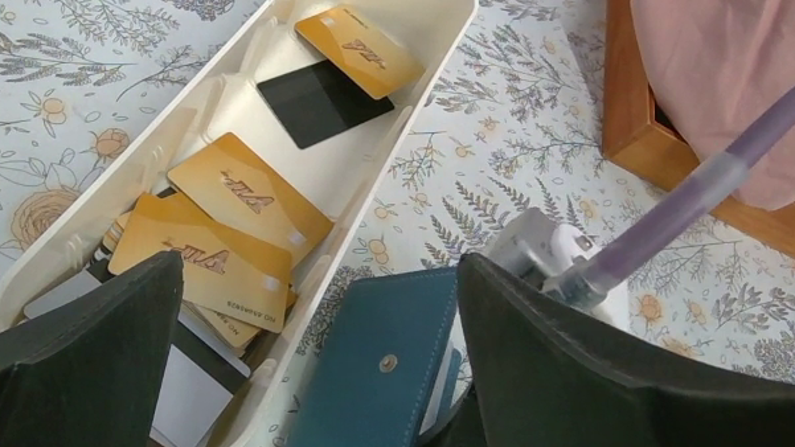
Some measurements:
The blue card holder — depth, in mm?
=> 244 mm
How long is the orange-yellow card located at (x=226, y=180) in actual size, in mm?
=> 84 mm
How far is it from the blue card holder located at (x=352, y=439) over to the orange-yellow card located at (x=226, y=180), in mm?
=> 153 mm
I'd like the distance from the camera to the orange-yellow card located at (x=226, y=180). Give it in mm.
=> 322 mm
